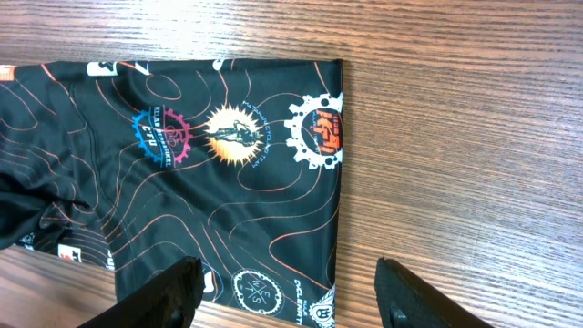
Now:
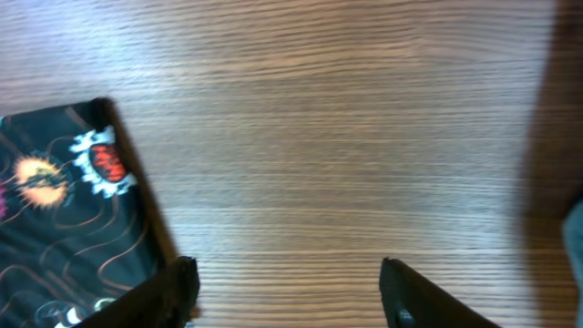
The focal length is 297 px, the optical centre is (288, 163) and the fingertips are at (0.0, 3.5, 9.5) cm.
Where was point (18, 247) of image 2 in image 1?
[186, 197]
